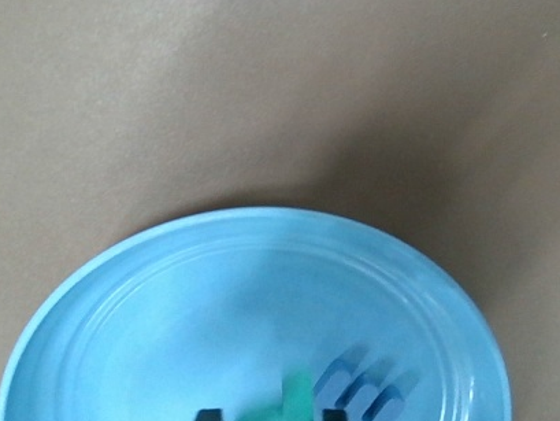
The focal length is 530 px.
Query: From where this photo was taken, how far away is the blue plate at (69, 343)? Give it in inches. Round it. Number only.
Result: 8
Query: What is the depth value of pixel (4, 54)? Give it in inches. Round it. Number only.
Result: 7
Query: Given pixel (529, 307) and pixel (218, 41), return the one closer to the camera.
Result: pixel (218, 41)
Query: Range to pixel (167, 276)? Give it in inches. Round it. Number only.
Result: 8
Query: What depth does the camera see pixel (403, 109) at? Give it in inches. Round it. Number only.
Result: 8
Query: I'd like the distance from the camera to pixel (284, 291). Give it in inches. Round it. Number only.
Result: 8
